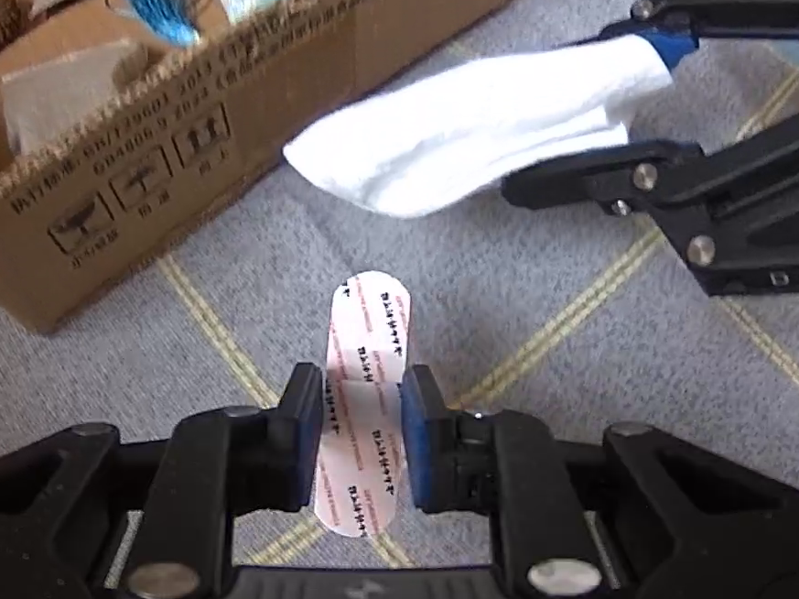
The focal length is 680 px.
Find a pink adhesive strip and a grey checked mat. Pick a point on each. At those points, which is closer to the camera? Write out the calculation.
Pink adhesive strip: at (367, 383), depth ≈ 16.5 cm
Grey checked mat: at (52, 363), depth ≈ 22.5 cm
Compare the depths: 16.5 < 22.5
Answer: pink adhesive strip
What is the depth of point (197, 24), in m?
0.283
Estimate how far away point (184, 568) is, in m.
0.062
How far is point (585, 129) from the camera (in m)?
0.202
